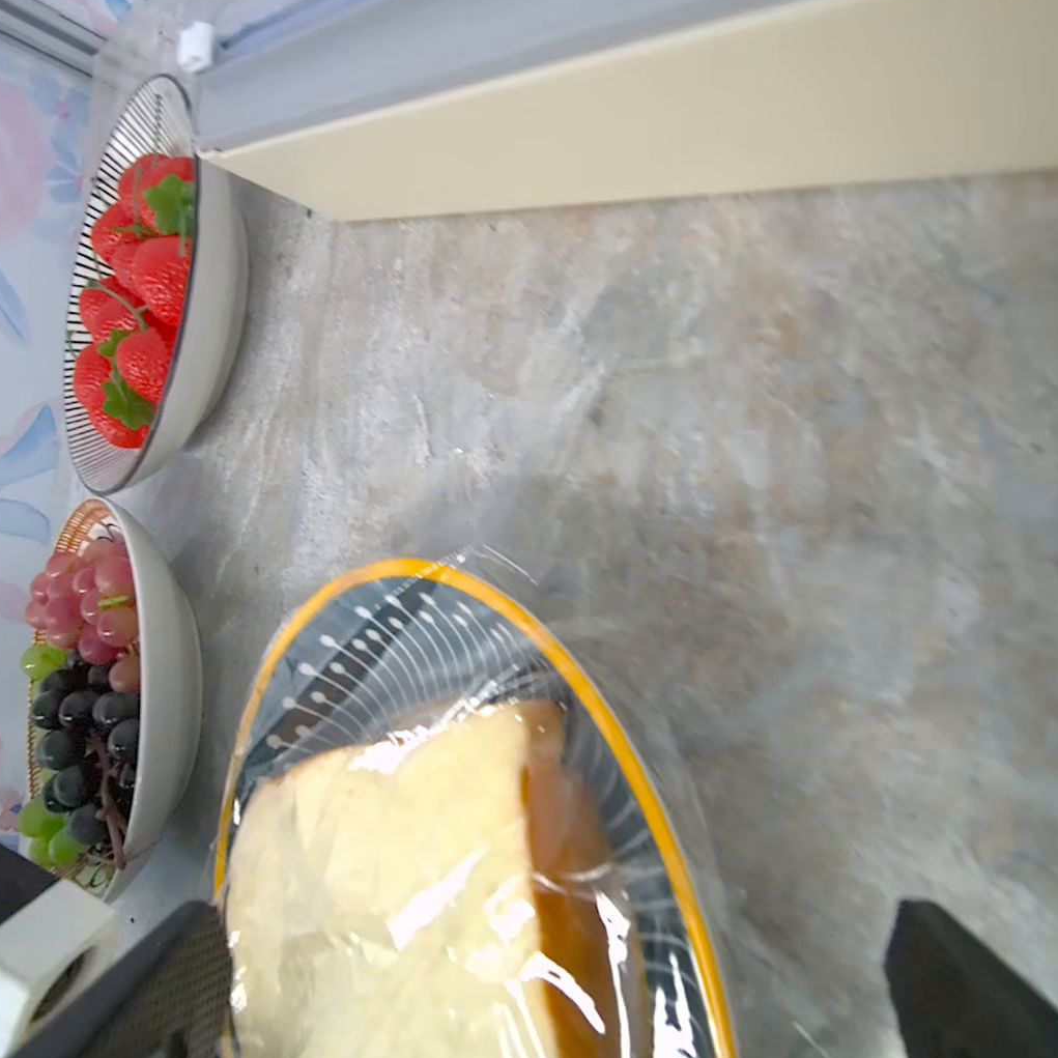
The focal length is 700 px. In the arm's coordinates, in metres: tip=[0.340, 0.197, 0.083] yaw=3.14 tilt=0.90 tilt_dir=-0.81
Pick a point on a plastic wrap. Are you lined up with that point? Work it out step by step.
Plastic wrap: pixel (465, 889)
Going straight down, the gripper lands at: (803, 833)
Offset right in the image ≈ -0.054 m
Offset up in the image ≈ -0.011 m
Image right, in the arm's axes = (cos(yaw), sin(yaw)) = (cos(3.14), sin(3.14)) = (-1.000, 0.002)
Image up, in the arm's axes = (-sin(yaw), cos(yaw)) = (-0.002, -1.000)
Move = offset right × image right + offset up × image up = -0.054 × (-1.000, 0.002) + (-0.011) × (-0.002, -1.000) = (0.054, 0.011) m
Target = tip + move = (0.340, 0.197) + (0.054, 0.011) = (0.394, 0.208) m
Distance to move = √(0.054² + 0.011²) = 0.055 m
Lined up (within 0.02 m)? 0.055 ≥ 0.02, so no
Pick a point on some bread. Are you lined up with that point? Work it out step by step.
Bread: pixel (438, 1027)
Going straight down, the gripper lands at: (803, 833)
Offset right in the image ≈ -0.061 m
Offset up in the image ≈ -0.038 m
Image right, in the arm's axes = (cos(yaw), sin(yaw)) = (cos(3.14), sin(3.14)) = (-1.000, 0.002)
Image up, in the arm's axes = (-sin(yaw), cos(yaw)) = (-0.002, -1.000)
Move = offset right × image right + offset up × image up = -0.061 × (-1.000, 0.002) + (-0.038) × (-0.002, -1.000) = (0.061, 0.038) m
Target = tip + move = (0.340, 0.197) + (0.061, 0.038) = (0.401, 0.235) m
Distance to move = √(0.061² + 0.038²) = 0.072 m
Lined up (within 0.02 m)? 0.072 ≥ 0.02, so no
